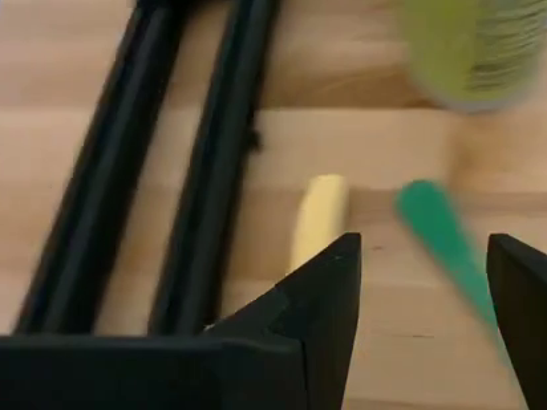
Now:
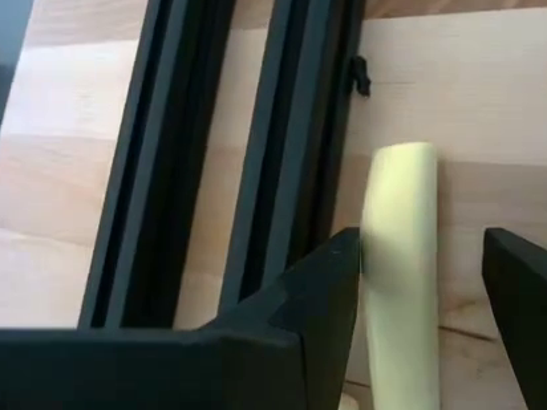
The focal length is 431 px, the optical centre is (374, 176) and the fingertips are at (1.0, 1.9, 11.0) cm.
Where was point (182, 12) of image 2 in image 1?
[135, 91]
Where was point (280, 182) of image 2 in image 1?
[207, 201]
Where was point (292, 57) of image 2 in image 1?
[217, 125]
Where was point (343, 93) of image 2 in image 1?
[245, 151]
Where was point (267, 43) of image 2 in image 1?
[203, 110]
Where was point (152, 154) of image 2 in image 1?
[103, 184]
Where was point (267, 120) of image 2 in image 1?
[199, 162]
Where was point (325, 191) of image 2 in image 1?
[233, 211]
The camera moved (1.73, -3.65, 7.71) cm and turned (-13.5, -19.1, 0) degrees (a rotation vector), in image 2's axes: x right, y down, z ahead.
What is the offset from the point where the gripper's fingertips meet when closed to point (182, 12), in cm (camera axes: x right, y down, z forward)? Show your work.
In image 1: (135, 91)
Lens distortion: small
Corrected for the turn = (135, 91) rotated by (13.5, 19.1, 0) degrees = (289, -5)
Disparity in x = 289 - 182 = 107 px
Pixels from centre = 289 - 374 = -85 px
Depth = (focal length * move right - pixels from centre * move ahead) / disparity = (431 * 1.73 - (-85) * 7.71) / 107 = (745.63 - (-655.35)) / 107 = 1400.98 / 107 = 13.1 cm
Right of the camera = (x - centre x) * depth / focal length = (182 - 374) * 13.1 / 431 = -5.8 cm
Down from the camera = (y - centre y) * depth / focal length = (12 - 176) * 13.1 / 431 = -5.0 cm
Offset = (right, down, depth) - fingertips = (-5.8, -5.0, 13.1) - (1.0, 1.9, 11.0) = (-6.8, -6.9, 2.1) cm
Between the fingers? no
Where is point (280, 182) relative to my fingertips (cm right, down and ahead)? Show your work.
In image 1: (207, 201)
Lens distortion: small
Corrected for the turn = (207, 201) rotated by (13.5, 19.1, 0) degrees = (358, 99)
Disparity in y = 99 - 182 = -83 px
Pixels from centre = 99 - 176 = -77 px
Depth = (focal length * move down - pixels from centre * move ahead) / disparity = (431 * (-3.65) - (-77) * 7.71) / (-83) = (-1573.15 - (-593.67)) / (-83) = -979.48 / (-83) = 11.8 cm
Right of the camera = (x - centre x) * depth / focal length = (280 - 374) * 11.8 / 431 = -2.6 cm
Down from the camera = (y - centre y) * depth / focal length = (182 - 176) * 11.8 / 431 = 0.2 cm
Offset = (right, down, depth) - fingertips = (-2.6, 0.2, 11.8) - (1.0, 1.9, 11.0) = (-3.6, -1.7, 0.8) cm
Between the fingers? maybe
